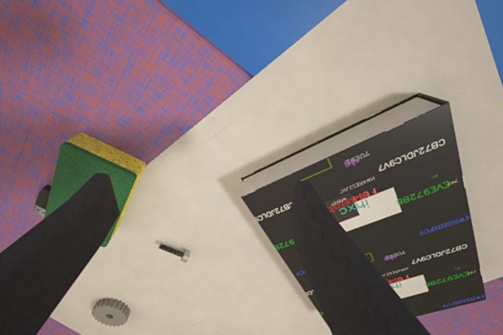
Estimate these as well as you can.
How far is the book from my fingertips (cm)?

14.4 cm in a straight line.

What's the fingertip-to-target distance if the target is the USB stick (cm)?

19.2 cm.

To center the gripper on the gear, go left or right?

Left, judging by the image.

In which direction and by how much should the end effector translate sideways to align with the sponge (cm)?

It comes to 8.9 cm to the left.

